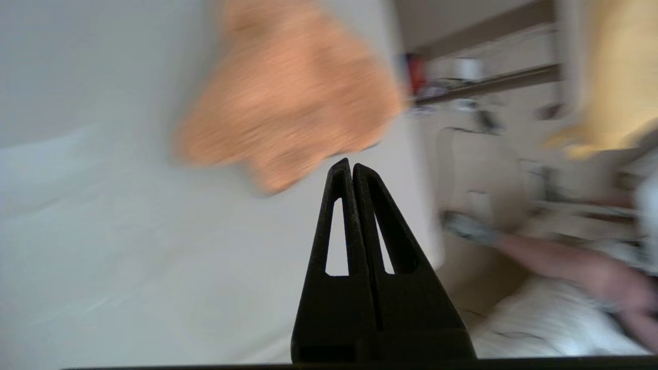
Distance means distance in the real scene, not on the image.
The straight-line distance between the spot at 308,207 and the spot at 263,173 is 2.1 in.
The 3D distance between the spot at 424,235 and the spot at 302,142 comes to 6.9 in.
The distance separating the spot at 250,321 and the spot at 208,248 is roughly 3.0 in.
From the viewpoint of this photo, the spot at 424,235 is 13.9 in away.
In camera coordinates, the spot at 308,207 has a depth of 11.7 in.
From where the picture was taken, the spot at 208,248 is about 10.3 in away.
